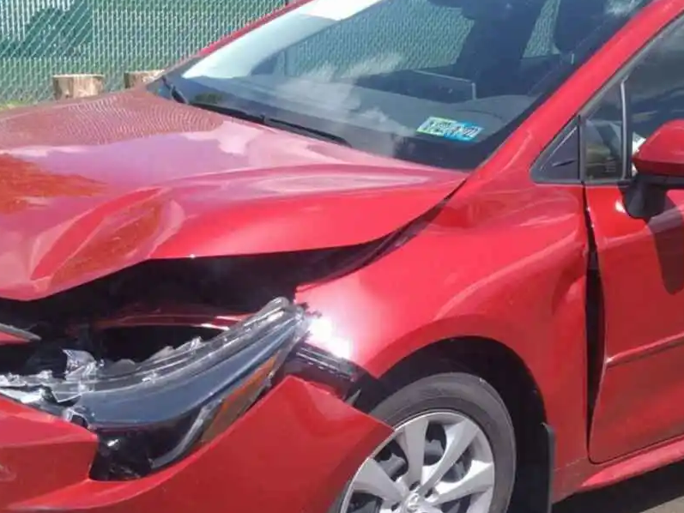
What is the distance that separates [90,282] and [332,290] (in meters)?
0.53

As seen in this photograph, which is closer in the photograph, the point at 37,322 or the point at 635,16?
the point at 37,322

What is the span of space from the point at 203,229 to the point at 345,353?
41cm

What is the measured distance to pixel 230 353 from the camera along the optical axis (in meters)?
2.71

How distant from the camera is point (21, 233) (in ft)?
9.48

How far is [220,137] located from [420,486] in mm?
1094

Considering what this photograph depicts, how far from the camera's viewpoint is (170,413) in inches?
103

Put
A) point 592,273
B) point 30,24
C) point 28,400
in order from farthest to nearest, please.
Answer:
1. point 30,24
2. point 592,273
3. point 28,400

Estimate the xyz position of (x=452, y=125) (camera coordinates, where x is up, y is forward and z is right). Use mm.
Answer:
(347, 3404, 296)

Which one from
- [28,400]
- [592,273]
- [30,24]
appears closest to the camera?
[28,400]

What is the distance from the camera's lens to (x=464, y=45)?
383 centimetres

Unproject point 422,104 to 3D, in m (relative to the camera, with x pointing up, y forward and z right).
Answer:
(0.42, 3.58, 0.23)

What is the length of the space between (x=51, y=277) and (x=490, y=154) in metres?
1.15

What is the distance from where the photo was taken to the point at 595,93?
339 cm

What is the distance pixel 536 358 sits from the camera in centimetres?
319

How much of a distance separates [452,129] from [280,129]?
0.51 m

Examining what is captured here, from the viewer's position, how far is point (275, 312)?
9.12ft

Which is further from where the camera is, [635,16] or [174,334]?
[635,16]

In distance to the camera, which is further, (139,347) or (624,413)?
(624,413)

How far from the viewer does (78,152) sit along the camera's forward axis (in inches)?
130

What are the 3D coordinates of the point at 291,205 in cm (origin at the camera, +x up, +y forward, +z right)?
(11, 289, -11)

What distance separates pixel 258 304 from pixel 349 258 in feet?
0.79

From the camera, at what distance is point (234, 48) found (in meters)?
4.42
